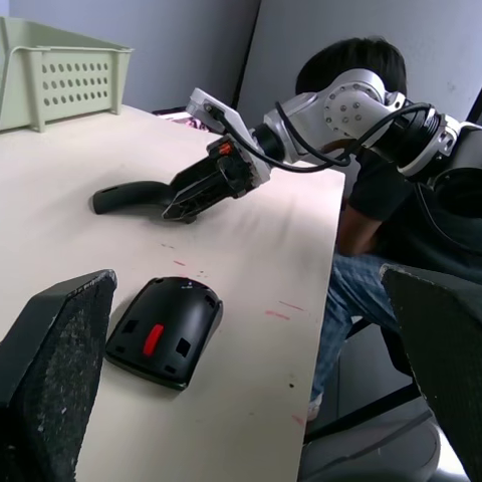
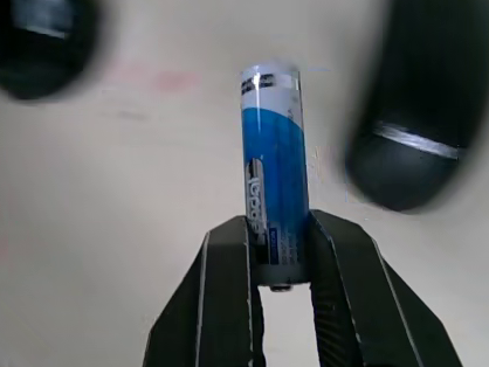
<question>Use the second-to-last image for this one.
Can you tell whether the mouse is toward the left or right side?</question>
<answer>Left</answer>
